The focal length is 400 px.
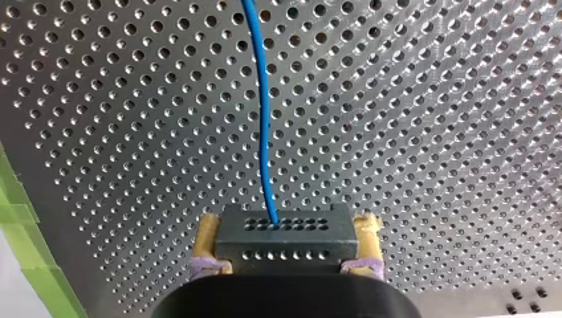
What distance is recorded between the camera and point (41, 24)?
0.294m

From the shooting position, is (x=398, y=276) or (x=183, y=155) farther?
(x=398, y=276)

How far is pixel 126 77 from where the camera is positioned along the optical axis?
0.319 metres

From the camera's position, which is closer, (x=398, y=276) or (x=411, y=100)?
(x=411, y=100)

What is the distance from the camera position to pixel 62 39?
0.300 metres

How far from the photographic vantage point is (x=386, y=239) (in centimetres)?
43.1

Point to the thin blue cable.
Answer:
[264, 119]

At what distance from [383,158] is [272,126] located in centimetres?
10.8

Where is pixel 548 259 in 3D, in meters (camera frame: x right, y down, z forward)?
(0.300, 0.100, 0.452)

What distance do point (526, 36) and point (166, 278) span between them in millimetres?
420

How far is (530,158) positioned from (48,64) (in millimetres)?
425

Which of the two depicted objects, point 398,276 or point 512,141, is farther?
point 398,276

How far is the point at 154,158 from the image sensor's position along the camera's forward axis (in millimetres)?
363

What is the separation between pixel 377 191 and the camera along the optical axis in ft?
1.282

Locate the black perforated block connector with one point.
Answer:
(284,239)

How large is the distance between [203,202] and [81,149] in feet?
0.388

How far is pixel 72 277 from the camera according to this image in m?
0.454

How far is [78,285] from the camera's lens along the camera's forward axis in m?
0.462

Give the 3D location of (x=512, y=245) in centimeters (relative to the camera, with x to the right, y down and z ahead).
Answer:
(25.2, 8.3, 44.0)
